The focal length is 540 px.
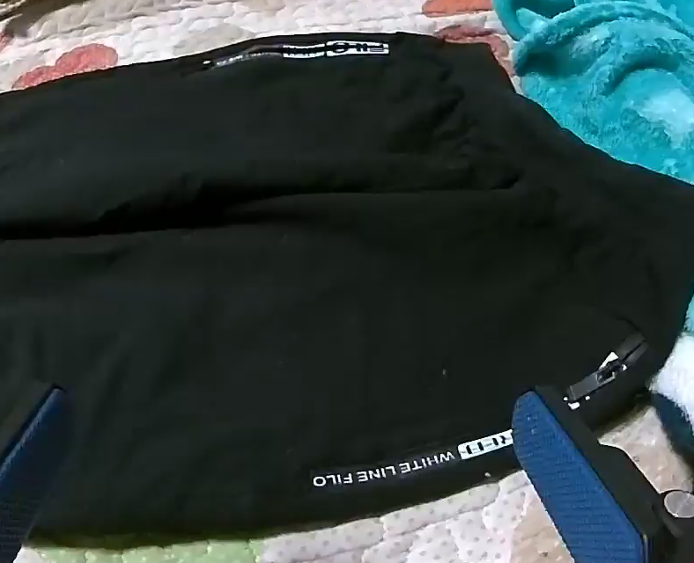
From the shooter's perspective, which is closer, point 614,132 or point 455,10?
point 614,132

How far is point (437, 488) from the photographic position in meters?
0.193

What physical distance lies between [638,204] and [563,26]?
0.143m

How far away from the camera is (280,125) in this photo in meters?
0.316

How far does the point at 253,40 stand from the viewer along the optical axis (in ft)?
1.211

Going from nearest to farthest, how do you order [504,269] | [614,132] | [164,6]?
[504,269], [614,132], [164,6]

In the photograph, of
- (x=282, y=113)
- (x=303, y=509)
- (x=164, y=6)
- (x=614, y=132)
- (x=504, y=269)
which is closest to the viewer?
(x=303, y=509)

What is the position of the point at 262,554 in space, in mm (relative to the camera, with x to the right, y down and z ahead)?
(-28, 98, 174)

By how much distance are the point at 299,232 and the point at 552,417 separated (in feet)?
0.614

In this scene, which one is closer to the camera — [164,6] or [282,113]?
[282,113]

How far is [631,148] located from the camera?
0.275 meters

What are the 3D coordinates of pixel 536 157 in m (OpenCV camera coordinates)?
(0.108, -0.067, 0.287)

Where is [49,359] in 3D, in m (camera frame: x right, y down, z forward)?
(-0.129, 0.037, 0.211)

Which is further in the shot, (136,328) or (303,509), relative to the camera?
(136,328)

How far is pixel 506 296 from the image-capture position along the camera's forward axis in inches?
9.70

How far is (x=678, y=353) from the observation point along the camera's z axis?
0.188 meters

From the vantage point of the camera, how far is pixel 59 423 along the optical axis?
0.099m

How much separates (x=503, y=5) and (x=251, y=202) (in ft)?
0.962

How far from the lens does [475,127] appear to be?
31.0cm

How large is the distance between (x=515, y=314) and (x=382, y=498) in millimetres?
103

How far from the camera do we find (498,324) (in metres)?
0.238

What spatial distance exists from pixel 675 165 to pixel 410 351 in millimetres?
171

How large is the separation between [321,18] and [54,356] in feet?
1.182
